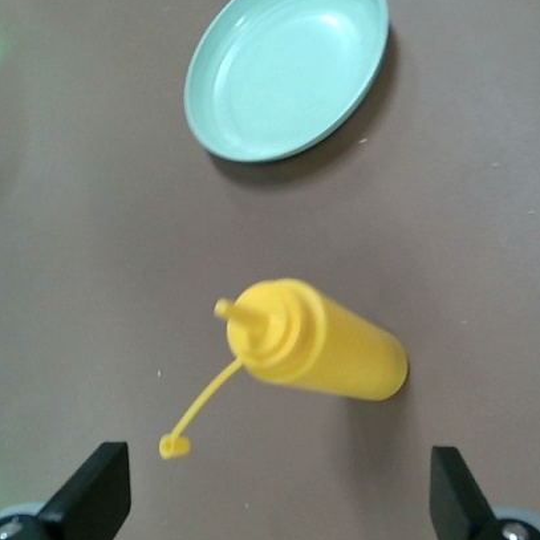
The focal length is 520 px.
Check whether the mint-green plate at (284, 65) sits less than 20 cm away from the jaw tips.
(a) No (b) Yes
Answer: (a) No
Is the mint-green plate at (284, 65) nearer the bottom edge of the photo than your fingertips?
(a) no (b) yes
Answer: (a) no
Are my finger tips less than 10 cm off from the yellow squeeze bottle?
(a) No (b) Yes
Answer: (b) Yes
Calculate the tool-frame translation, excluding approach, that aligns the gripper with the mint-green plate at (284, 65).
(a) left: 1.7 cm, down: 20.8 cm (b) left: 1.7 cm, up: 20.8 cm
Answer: (b) left: 1.7 cm, up: 20.8 cm
